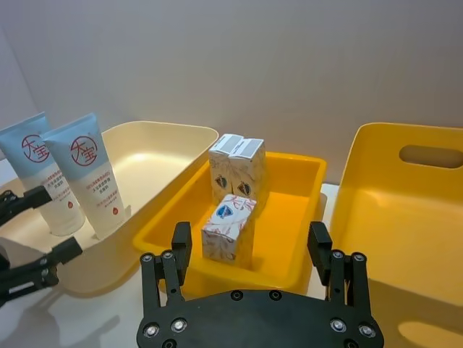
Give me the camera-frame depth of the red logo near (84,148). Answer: 35.6 cm
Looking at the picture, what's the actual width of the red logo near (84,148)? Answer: 3.5 cm
